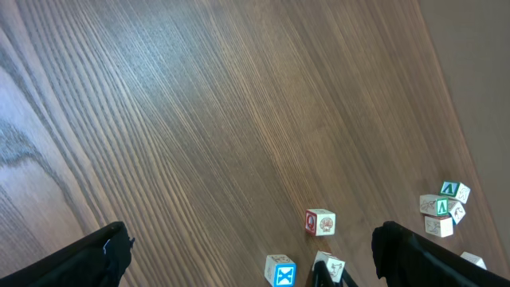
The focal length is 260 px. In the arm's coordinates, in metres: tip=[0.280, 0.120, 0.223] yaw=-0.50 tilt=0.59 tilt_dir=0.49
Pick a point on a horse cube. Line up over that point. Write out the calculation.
Horse cube: at (321, 218)
Where the gripper would land: (187, 175)
Gap right in the picture ≈ 0.175 m
Gap up in the picture ≈ -0.061 m
Picture right, in the arm's axes = (cos(yaw), sin(yaw)) = (cos(-0.50), sin(-0.50)) = (0.878, -0.479)
Picture up, in the arm's axes = (-sin(yaw), cos(yaw)) = (0.479, 0.878)
Move = gap right × picture right + gap up × picture up = 0.175 × (0.878, -0.479) + (-0.061) × (0.479, 0.878) = (0.124, -0.137) m
Goal = tip + move = (0.280, 0.120) + (0.124, -0.137) = (0.404, -0.017) m
Distance to move = √(0.124² + (-0.137)²) = 0.185 m
Lined up before the move (within 0.02 m)? 0.185 ≥ 0.02, so no
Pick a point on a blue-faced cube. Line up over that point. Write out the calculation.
Blue-faced cube: at (280, 270)
Where the gripper would land: (187, 175)
Gap right in the picture ≈ 0.114 m
Gap up in the picture ≈ -0.121 m
Picture right, in the arm's axes = (cos(yaw), sin(yaw)) = (cos(-0.50), sin(-0.50)) = (0.878, -0.479)
Picture up, in the arm's axes = (-sin(yaw), cos(yaw)) = (0.479, 0.878)
Move = gap right × picture right + gap up × picture up = 0.114 × (0.878, -0.479) + (-0.121) × (0.479, 0.878) = (0.042, -0.161) m
Goal = tip + move = (0.280, 0.120) + (0.042, -0.161) = (0.322, -0.041) m
Distance to move = √(0.042² + (-0.161)²) = 0.166 m
Lined up before the move (within 0.02 m)? 0.166 ≥ 0.02, so no
